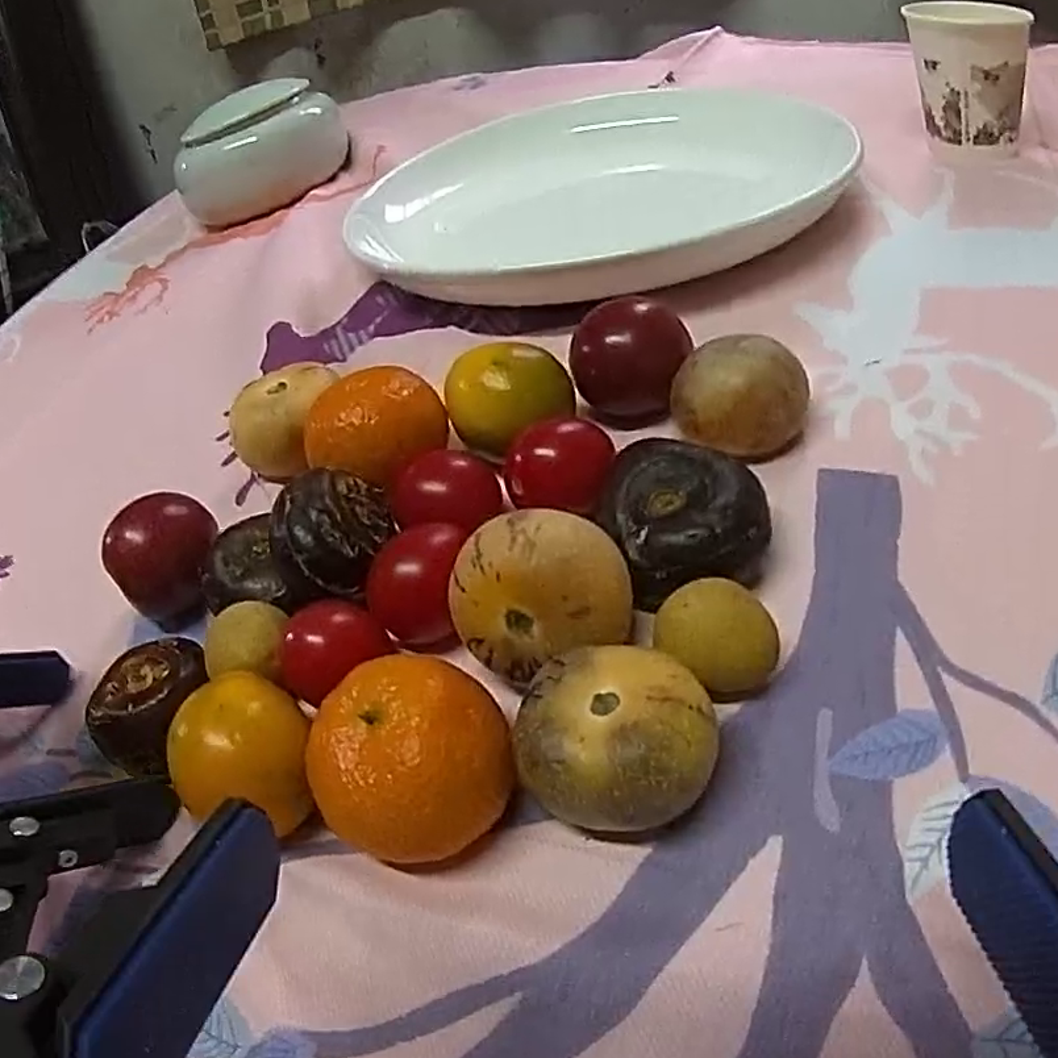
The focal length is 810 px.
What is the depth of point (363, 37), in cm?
104.4
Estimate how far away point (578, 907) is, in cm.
15.5
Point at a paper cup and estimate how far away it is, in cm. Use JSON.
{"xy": [970, 69], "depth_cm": 32.5}
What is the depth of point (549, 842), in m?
0.167
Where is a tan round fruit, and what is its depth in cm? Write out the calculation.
Position in the image: (617, 740)
Edge pixels: (513, 742), (720, 742)
Span in pixels = 720 − 513 = 207 px
Physical span ≈ 4.1 cm
Depth = focal length × physical span ÷ span in pixels = 810 × 4.1 ÷ 207 = 16.0 cm
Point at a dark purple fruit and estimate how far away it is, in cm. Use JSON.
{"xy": [144, 683], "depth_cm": 19.1}
